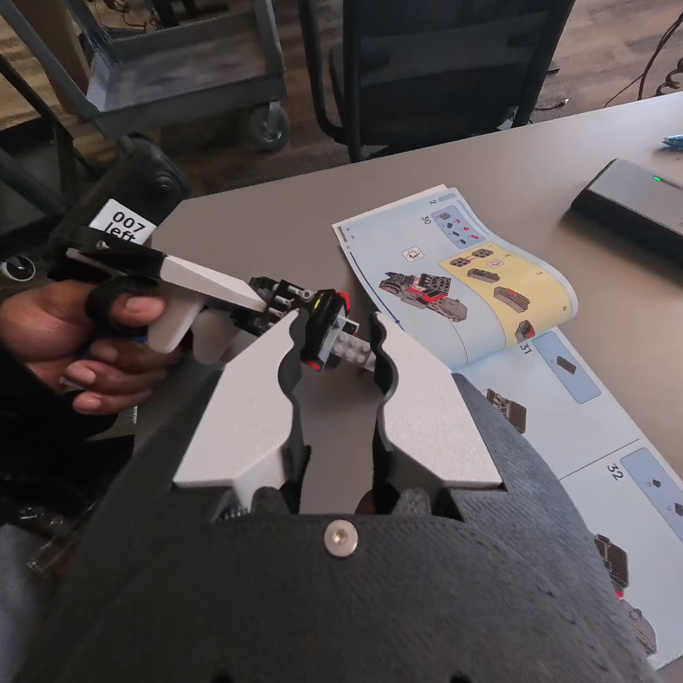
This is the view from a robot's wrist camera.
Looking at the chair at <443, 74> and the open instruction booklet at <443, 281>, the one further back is the chair.
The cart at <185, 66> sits 1.465 m from the camera.
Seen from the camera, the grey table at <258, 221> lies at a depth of 0.304 m.
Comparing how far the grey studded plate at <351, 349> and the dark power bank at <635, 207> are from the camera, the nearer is the grey studded plate.
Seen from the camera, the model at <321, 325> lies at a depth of 0.151 m.
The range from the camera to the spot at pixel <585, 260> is 0.251 m.
